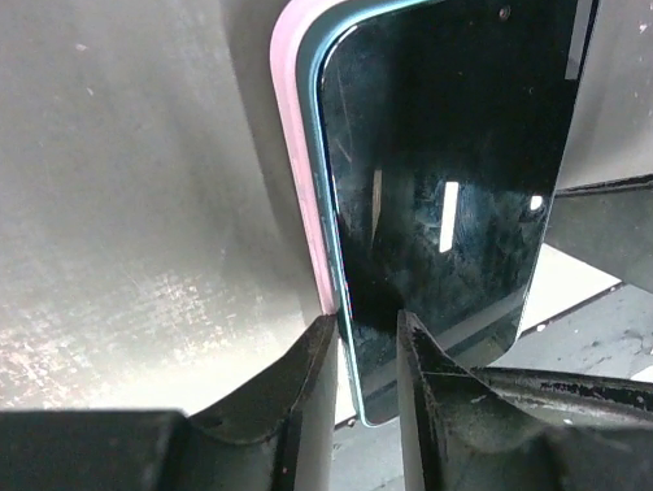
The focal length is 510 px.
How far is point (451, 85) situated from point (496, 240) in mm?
57

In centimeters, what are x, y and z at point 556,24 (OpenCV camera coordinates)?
(5.1, -4.9, 10.9)

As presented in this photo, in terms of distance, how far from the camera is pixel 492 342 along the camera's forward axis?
0.181m

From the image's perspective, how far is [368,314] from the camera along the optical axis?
141 mm

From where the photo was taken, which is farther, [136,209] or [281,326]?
[281,326]

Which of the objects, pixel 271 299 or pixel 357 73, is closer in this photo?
pixel 357 73

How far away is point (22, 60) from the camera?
8.8 centimetres

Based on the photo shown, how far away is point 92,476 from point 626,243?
171mm

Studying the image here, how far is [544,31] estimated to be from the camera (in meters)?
0.109

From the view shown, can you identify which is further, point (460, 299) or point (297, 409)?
point (460, 299)

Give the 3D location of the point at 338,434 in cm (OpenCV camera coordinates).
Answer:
(0.5, 7.9, 20.9)

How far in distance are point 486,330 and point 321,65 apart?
0.118 meters

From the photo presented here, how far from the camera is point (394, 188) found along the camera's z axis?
119 mm

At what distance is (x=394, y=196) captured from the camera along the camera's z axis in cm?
12.0

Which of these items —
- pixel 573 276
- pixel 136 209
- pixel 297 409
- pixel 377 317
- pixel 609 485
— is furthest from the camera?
pixel 573 276

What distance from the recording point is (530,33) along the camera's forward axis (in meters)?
0.108

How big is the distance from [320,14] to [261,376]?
0.221 ft

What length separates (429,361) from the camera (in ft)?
0.331

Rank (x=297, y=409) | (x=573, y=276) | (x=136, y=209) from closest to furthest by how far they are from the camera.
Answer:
(x=297, y=409) < (x=136, y=209) < (x=573, y=276)

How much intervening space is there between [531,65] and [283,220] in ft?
0.229

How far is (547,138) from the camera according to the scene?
0.130m

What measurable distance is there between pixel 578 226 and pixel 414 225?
73 mm

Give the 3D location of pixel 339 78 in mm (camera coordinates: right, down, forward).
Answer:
(3, -31, 96)
